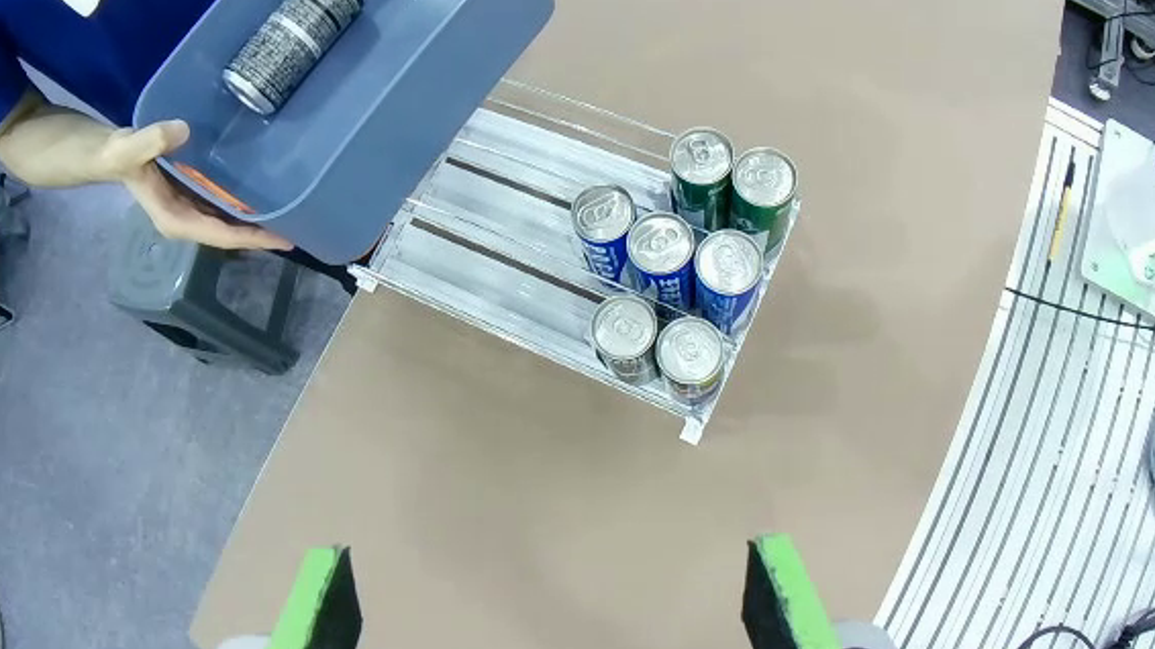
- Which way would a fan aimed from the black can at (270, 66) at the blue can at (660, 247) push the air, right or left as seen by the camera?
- right
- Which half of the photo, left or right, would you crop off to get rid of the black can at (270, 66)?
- left
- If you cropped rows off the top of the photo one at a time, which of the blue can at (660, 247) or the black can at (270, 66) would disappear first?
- the black can
